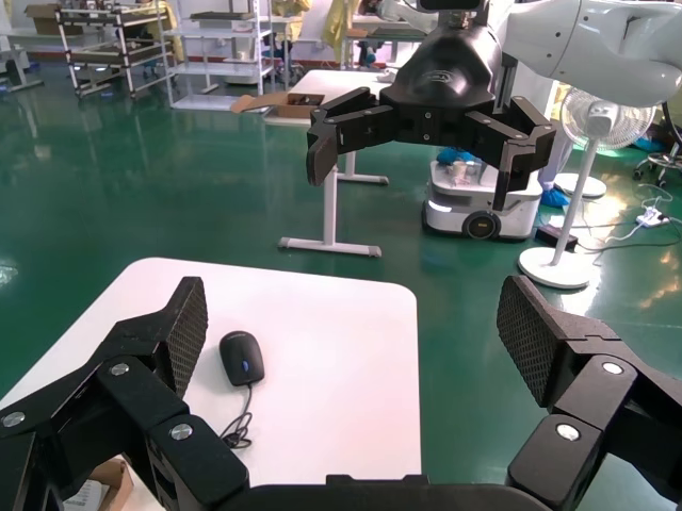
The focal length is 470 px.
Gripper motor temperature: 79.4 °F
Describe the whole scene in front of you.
A white table with a black wired mouse on it stands on a shiny green floor, with the gripper's black jaws on either side of the view. Beyond it are another robot arm with a black gripper, a white mobile base and a white standing fan. Shelving racks, tables and cardboard boxes fill the background.
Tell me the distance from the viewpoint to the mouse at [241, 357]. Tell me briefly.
It's about 0.619 m away.
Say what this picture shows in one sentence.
It shows a robot gripper's view of a workspace with a green floor, where a black mouse lies on a white table and another robot arm is nearby.
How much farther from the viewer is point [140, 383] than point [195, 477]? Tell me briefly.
It's 0.023 m deeper.
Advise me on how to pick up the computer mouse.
Grip it gently by its sides and keep its cord from snagging.
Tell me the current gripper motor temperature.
79.4 °F
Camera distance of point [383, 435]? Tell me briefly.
About 0.577 m.
